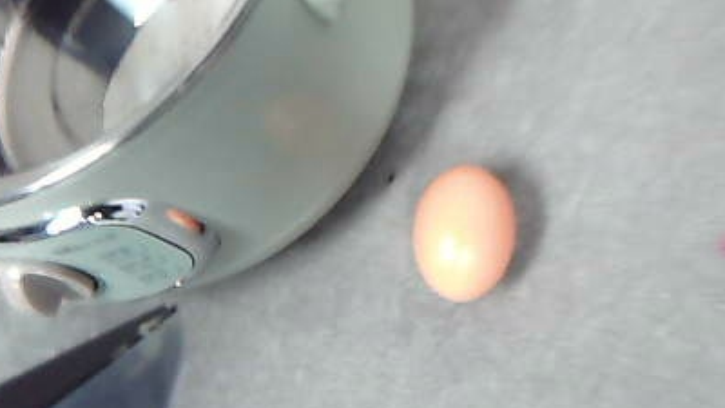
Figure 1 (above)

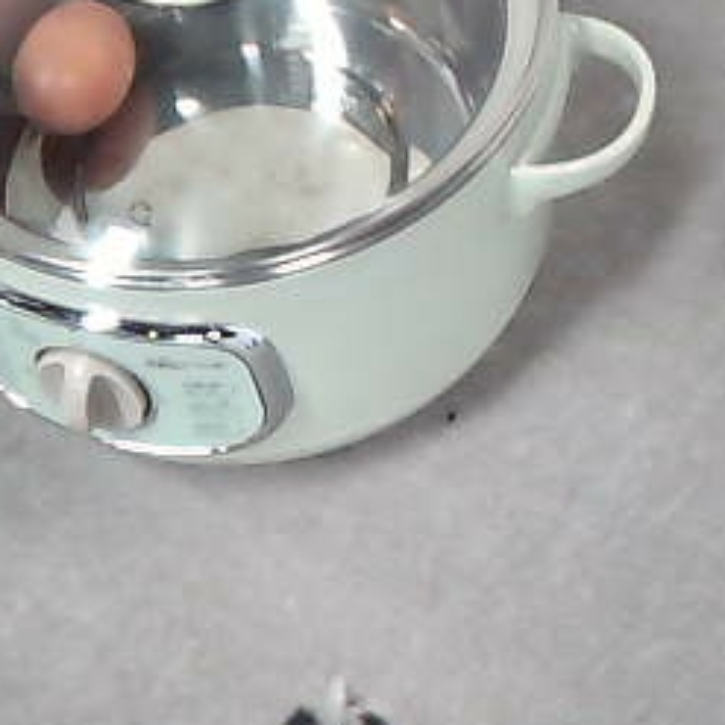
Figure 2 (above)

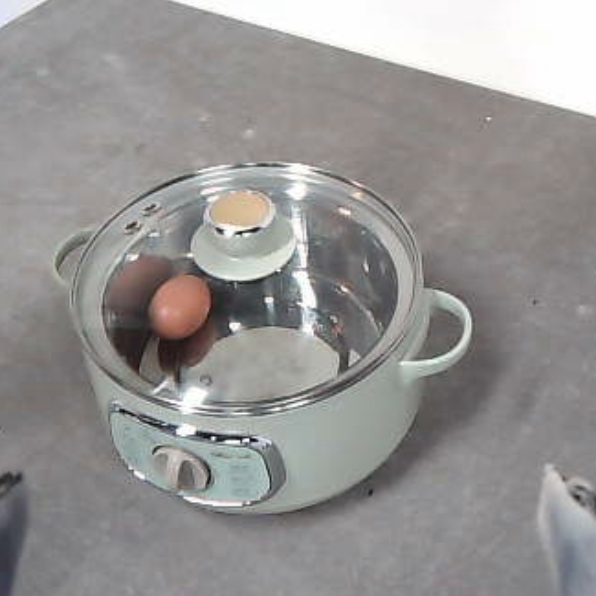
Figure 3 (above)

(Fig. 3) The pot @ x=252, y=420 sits 49 cm from the camera.
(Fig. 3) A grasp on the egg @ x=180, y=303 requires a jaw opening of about 5 cm.
